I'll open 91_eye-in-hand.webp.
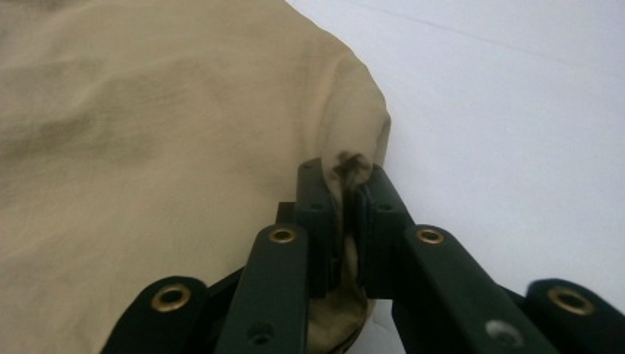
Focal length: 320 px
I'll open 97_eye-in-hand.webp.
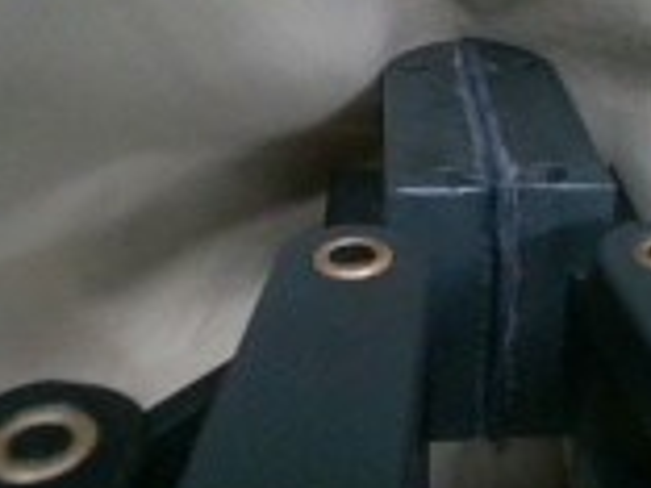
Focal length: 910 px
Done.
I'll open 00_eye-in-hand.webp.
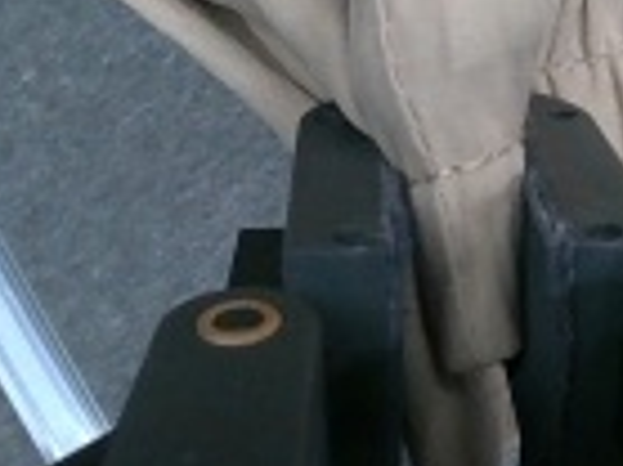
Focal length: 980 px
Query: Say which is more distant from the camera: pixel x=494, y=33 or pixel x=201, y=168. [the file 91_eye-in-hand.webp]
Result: pixel x=494, y=33
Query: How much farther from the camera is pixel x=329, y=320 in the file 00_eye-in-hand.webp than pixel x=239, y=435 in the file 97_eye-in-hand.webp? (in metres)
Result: 0.025
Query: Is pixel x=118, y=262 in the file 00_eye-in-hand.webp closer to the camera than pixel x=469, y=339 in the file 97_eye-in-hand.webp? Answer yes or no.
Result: no
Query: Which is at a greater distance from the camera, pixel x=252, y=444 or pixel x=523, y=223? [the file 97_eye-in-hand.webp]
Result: pixel x=523, y=223
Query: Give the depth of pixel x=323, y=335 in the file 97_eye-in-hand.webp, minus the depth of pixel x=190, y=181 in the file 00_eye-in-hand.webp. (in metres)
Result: -0.889
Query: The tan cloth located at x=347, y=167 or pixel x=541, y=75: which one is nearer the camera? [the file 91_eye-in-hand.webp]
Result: tan cloth located at x=347, y=167
